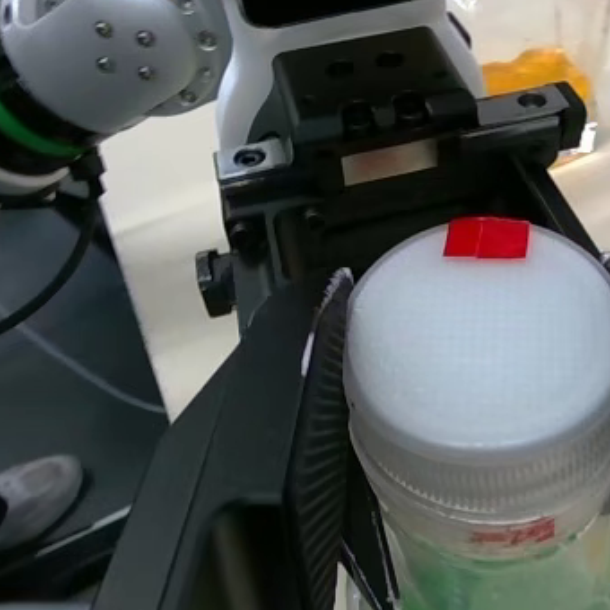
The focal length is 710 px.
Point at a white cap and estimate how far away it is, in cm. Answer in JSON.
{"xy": [488, 372], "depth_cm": 8.1}
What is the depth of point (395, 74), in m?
0.14
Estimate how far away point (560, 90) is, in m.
0.15
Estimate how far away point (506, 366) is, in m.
0.08
